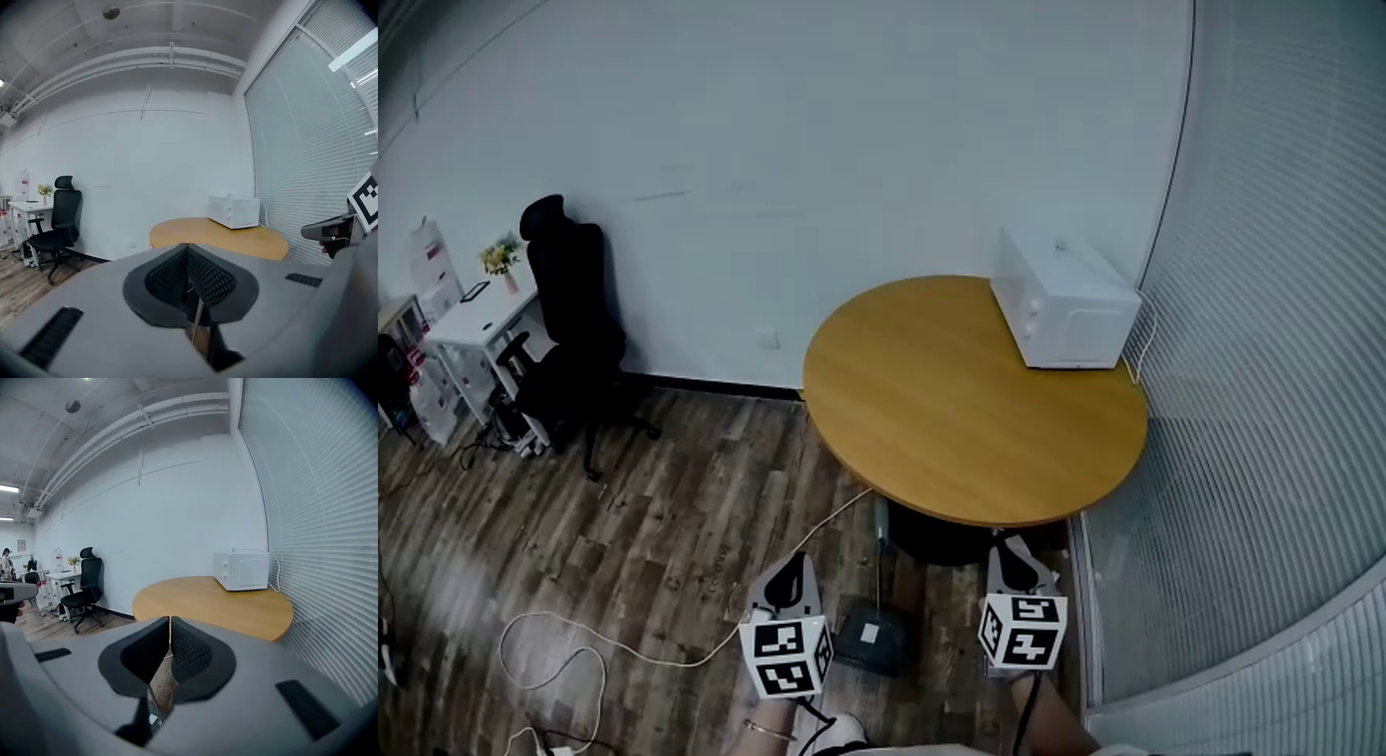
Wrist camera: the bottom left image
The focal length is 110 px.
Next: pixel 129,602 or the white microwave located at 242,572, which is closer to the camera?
the white microwave located at 242,572
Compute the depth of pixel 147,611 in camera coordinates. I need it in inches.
approx. 18.7 inches
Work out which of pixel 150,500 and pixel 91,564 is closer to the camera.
pixel 150,500
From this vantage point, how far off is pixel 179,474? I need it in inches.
approx. 40.8 inches
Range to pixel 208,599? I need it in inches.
approx. 24.0 inches
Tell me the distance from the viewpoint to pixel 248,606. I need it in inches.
approx. 19.6 inches
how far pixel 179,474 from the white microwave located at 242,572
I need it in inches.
approx. 48.0 inches
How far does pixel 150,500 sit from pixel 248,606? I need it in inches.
approx. 54.3 inches
